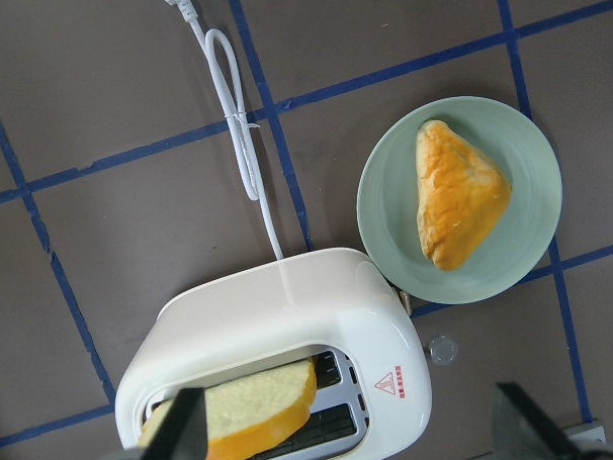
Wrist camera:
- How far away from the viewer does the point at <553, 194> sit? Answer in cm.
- 44.9 cm from the camera.
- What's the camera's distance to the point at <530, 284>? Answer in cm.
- Maybe 48.9 cm.
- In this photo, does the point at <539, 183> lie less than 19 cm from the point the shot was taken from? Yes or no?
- no
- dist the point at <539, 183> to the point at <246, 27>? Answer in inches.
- 12.5 in or so.
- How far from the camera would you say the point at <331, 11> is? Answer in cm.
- It's about 42.6 cm away.
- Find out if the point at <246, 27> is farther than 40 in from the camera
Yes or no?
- no
